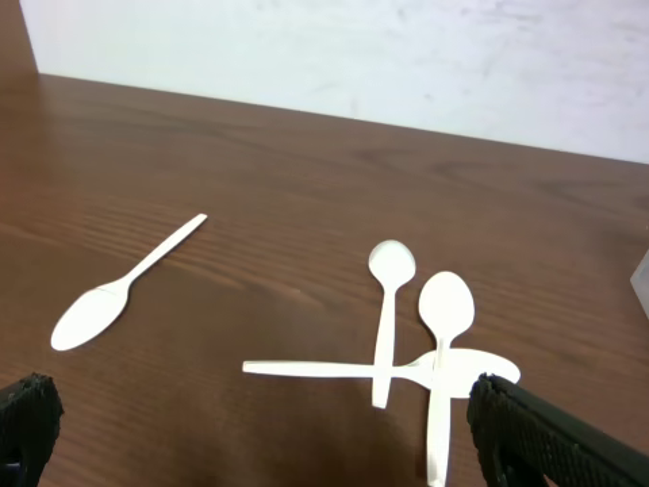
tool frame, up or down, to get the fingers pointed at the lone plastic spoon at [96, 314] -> down
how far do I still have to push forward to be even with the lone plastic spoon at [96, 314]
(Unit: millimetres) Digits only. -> 182
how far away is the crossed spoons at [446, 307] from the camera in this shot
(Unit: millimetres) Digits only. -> 315
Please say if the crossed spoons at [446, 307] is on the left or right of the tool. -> right
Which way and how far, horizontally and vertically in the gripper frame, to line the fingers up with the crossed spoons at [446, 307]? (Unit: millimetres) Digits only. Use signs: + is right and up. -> 135, -107
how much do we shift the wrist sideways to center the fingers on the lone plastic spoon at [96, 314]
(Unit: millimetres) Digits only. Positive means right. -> -114
